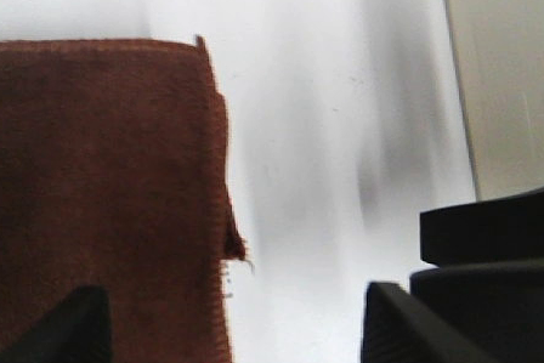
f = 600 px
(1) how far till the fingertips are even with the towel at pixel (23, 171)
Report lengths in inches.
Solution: 2 inches
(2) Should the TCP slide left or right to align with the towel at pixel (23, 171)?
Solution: left
